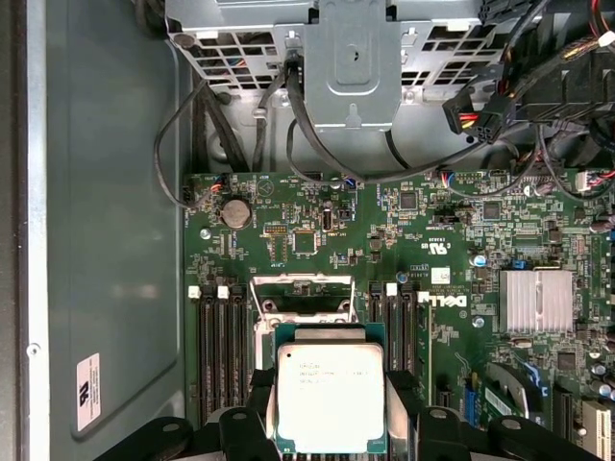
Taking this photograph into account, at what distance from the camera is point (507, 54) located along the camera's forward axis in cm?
19.1

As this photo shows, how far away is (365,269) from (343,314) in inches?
1.46

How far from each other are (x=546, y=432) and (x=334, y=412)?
0.244ft

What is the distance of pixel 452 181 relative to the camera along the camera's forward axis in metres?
0.268

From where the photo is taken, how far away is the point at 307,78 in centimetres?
19.2

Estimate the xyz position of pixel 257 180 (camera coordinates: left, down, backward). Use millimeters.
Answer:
(37, -40, -276)

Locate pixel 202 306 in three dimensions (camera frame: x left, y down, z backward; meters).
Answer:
(0.076, 0.051, -0.274)

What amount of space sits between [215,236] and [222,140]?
2.86 inches

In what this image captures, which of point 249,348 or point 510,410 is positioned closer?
point 510,410

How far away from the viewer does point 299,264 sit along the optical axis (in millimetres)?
275

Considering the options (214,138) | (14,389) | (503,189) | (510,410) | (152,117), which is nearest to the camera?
(14,389)

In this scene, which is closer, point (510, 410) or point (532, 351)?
point (510, 410)

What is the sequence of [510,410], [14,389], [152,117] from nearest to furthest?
1. [14,389]
2. [510,410]
3. [152,117]

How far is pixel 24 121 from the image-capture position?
0.130m

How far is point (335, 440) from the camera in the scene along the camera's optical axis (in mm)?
146

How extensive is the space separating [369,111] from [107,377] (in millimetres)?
185

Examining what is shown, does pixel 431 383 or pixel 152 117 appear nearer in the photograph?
pixel 152 117

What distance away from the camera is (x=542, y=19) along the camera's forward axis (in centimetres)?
18.7

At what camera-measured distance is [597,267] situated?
26.2 cm

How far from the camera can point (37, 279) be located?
130 mm

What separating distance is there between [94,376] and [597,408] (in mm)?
310

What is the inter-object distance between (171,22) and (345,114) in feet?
0.348

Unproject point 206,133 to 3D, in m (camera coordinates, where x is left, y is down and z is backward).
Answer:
(0.079, -0.080, -0.294)
